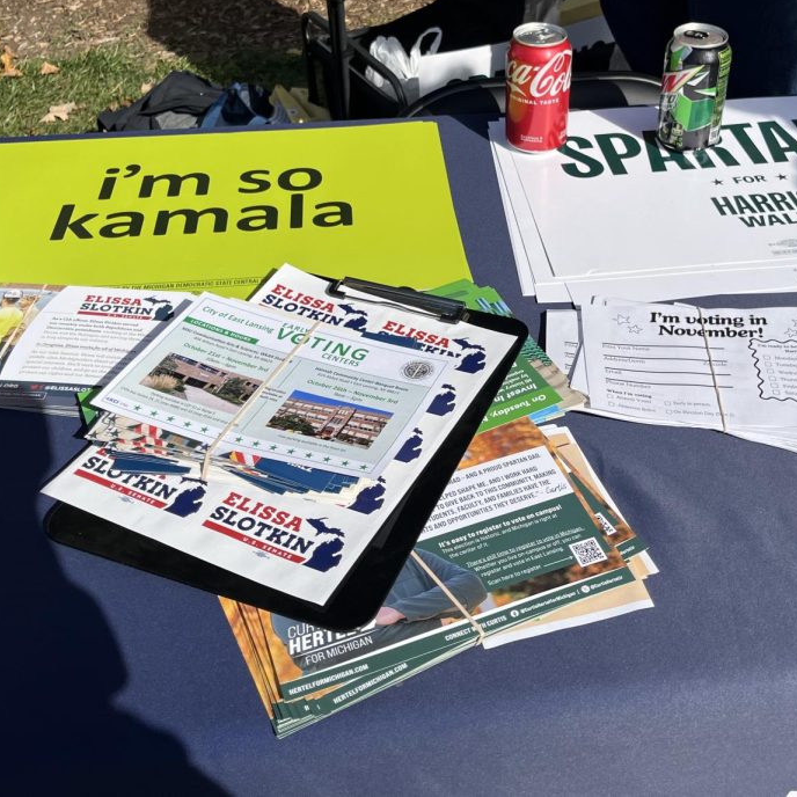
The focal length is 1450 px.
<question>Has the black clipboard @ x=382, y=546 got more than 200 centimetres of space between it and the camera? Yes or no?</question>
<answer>No.</answer>
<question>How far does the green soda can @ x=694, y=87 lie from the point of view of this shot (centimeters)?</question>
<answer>127.2 centimetres.</answer>
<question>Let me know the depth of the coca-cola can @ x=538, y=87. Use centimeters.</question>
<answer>126.5 centimetres.</answer>
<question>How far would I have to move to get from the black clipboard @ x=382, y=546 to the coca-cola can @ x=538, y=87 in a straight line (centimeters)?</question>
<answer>48.6 centimetres.</answer>
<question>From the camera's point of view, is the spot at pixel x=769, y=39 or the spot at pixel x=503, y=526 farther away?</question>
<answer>The spot at pixel x=769, y=39.</answer>
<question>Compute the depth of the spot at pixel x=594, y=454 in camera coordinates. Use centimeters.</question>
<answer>100.4 centimetres.</answer>
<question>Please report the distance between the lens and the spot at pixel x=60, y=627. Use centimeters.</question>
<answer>90.0 centimetres.</answer>
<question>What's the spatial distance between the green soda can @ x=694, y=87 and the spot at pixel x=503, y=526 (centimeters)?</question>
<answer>49.1 centimetres.</answer>
